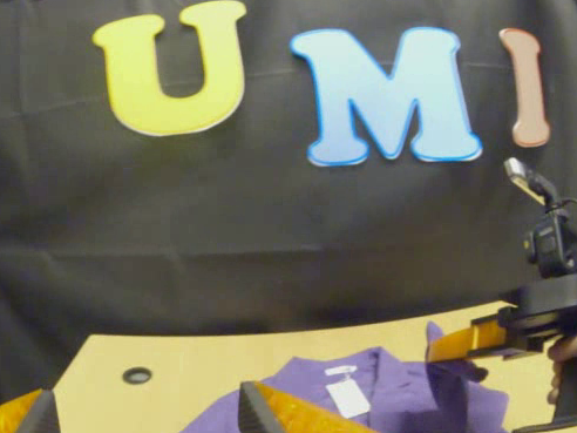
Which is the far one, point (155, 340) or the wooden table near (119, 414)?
I think point (155, 340).
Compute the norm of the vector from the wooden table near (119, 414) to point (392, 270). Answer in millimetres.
roughly 617 mm
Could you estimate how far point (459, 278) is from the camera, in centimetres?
I'd estimate 81.0 cm.
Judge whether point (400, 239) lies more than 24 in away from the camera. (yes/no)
yes
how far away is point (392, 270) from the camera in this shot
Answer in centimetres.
Somewhere near 79.6 cm.
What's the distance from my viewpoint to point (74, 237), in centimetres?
Estimated at 78.3 cm.
